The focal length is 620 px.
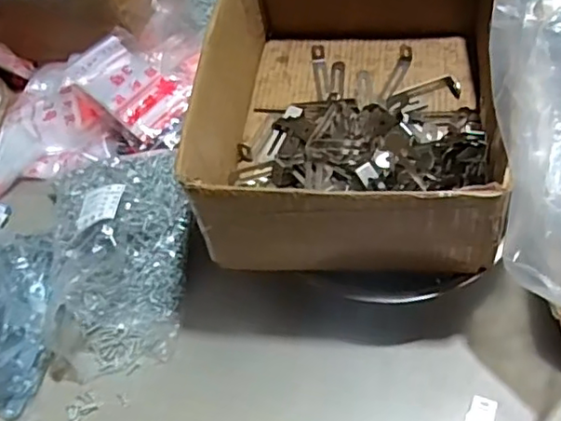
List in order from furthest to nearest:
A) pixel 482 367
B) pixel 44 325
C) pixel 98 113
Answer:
pixel 98 113
pixel 44 325
pixel 482 367

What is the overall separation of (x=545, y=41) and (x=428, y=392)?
329mm

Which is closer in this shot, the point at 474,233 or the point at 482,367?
the point at 474,233

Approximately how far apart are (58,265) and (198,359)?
16.7 centimetres

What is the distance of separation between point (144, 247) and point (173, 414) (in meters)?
0.160

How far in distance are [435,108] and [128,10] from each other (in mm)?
404

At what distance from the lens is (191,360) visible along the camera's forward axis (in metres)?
0.595

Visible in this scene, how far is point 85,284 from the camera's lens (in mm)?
633

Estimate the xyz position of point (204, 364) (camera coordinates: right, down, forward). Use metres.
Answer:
(-0.068, 0.141, 0.590)

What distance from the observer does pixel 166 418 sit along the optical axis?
0.572 meters

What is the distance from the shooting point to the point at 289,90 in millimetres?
664

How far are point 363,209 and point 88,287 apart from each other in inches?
12.50

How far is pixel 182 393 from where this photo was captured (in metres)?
0.582

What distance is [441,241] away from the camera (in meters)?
0.471

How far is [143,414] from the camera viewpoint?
0.577 meters

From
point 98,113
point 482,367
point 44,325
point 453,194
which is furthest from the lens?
point 98,113

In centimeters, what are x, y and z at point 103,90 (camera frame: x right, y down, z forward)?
(-20.0, -13.8, 74.3)

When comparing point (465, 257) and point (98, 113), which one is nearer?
point (465, 257)

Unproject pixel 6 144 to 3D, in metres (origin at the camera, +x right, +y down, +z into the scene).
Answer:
(-0.308, -0.076, 0.753)

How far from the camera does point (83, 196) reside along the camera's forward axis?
0.640 meters

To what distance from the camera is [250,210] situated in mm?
479

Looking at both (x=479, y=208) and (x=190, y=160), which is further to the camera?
(x=190, y=160)

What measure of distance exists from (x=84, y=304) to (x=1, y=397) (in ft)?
0.335
